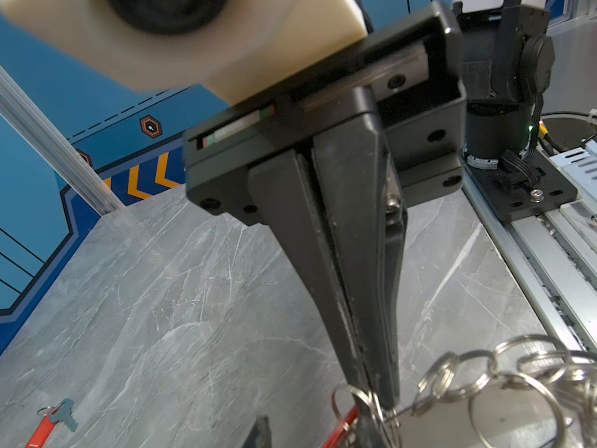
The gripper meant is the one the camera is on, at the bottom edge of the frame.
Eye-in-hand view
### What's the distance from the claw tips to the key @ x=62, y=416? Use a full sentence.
The straight-line distance between the gripper tips and the key @ x=62, y=416 is 40.3 centimetres.

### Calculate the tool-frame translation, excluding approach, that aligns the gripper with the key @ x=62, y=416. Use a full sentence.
To line the gripper up with the key @ x=62, y=416 in its own frame, it should move 27.8 centimetres left and 22.6 centimetres down.

